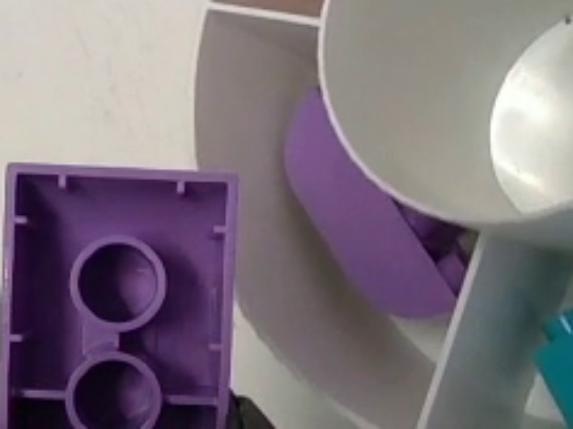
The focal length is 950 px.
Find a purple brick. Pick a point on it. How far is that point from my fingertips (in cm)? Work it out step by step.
Where the fingertips would meet: at (115, 418), depth ~ 14.9 cm
Purple brick: at (120, 255), depth ~ 13.9 cm
Forward = object depth - fingertip depth = 13.9 - 14.9 = -1.0 cm
Right of the fingertips ~ 0.1 cm
Down from the fingertips ~ -2.5 cm
Distance = sqrt(forward**2 + right**2 + down**2) = sqrt((-1.0)**2 + 0.1**2 + (-2.5)**2) = 2.7 cm
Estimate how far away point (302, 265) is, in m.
0.221
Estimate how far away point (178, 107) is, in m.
0.327
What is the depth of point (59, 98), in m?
0.359
